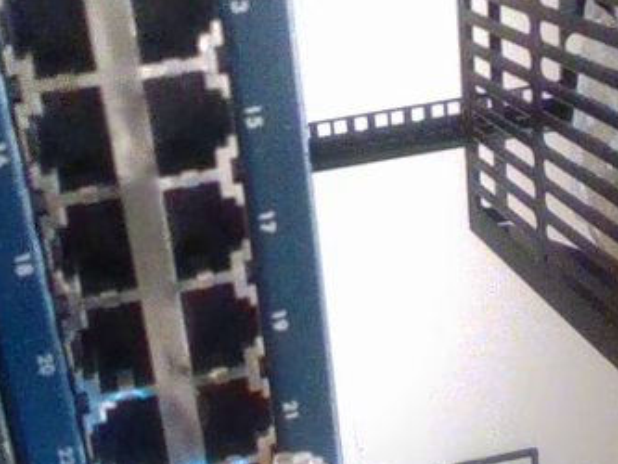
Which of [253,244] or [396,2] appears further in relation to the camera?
[396,2]

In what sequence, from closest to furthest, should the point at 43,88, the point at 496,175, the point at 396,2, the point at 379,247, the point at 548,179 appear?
the point at 43,88, the point at 548,179, the point at 496,175, the point at 396,2, the point at 379,247

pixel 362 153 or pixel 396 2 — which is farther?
pixel 396 2

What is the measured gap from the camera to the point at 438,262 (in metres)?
4.49

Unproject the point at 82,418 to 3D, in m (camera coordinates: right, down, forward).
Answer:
(-0.031, 0.025, 0.154)

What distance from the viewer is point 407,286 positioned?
4490mm

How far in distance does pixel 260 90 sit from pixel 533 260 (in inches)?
16.53

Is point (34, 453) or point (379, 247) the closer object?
point (34, 453)

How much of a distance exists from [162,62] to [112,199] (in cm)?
1.9

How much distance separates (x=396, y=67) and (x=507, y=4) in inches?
100.35

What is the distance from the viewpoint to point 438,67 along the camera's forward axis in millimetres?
3076

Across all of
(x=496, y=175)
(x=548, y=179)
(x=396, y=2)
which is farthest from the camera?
(x=396, y=2)

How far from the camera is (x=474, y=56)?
0.60 m

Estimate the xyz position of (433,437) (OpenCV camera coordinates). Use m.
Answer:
(0.538, 0.886, 4.836)

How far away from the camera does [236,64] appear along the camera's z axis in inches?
5.62

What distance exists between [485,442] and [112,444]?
16.071 feet

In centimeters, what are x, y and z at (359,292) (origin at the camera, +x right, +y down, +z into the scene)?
(19.8, 23.8, 444.7)

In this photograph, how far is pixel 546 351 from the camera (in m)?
4.79

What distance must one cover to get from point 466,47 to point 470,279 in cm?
400.3

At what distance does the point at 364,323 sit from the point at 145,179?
4389 millimetres

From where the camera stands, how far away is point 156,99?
144 mm

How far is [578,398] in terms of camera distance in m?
4.93

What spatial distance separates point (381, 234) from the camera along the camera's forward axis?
4.33 meters
